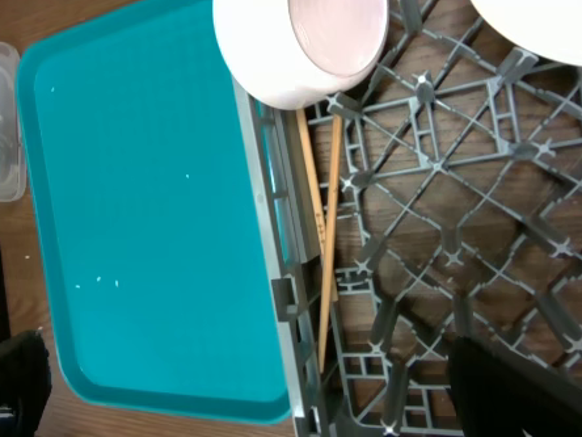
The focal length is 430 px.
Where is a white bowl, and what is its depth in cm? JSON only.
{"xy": [300, 15], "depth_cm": 23.4}
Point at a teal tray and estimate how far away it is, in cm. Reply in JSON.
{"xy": [164, 320], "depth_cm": 44.4}
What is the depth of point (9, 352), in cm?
8.1
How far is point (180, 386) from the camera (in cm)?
44.4
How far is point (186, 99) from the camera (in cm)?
40.9
